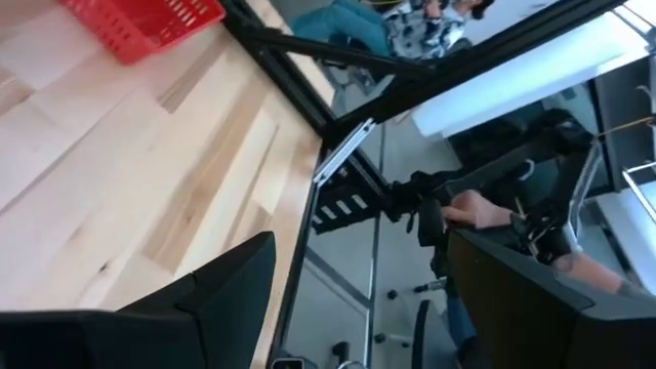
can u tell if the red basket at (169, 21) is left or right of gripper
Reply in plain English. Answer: My answer: left.
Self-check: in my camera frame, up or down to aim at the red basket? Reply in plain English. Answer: Up, in the image.
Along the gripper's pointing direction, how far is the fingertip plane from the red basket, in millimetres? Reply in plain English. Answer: Still 355 millimeters.
